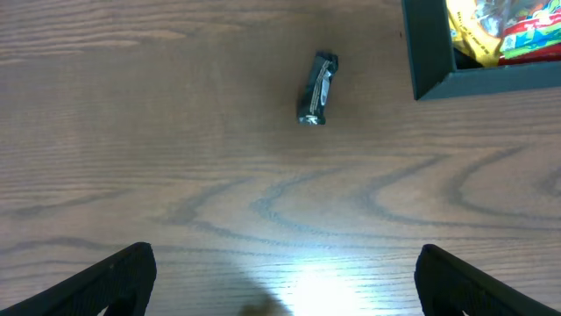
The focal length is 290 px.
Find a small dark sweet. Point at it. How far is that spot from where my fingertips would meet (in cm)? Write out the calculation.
Where the fingertips would meet: at (280, 259), depth ≈ 9.5 cm
Small dark sweet: at (326, 61), depth ≈ 30.8 cm
Forward = object depth - fingertip depth = 30.8 - 9.5 = 21.3 cm
Right of the fingertips ≈ 4.8 cm
Down from the fingertips ≈ -13.9 cm
Straight-line distance = √(forward² + right² + down²) = √(21.3² + 4.8² + (-13.9)²) = 25.9 cm
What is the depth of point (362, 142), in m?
0.318
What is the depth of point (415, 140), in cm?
31.4
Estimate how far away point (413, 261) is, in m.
0.302
